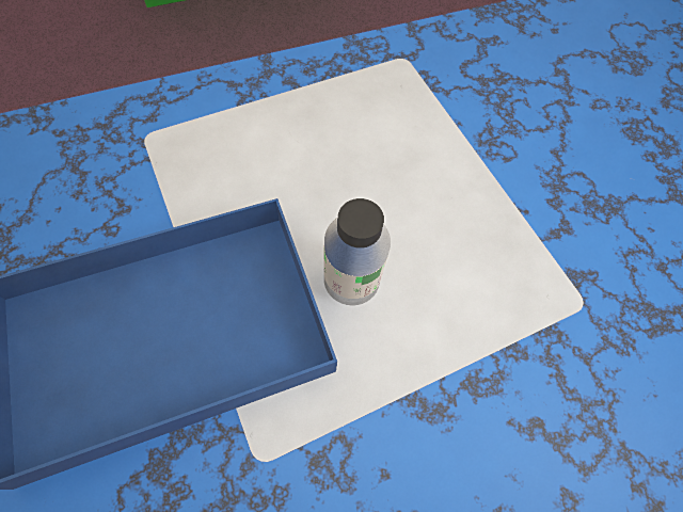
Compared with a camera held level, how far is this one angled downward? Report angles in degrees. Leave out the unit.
63
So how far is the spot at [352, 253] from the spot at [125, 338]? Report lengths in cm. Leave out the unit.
18.9
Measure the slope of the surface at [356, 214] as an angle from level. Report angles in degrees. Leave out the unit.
0
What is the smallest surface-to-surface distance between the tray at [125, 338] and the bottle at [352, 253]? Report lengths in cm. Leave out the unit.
1.5
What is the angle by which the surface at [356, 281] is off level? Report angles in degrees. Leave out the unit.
90
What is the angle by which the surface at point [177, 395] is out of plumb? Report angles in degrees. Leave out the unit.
90
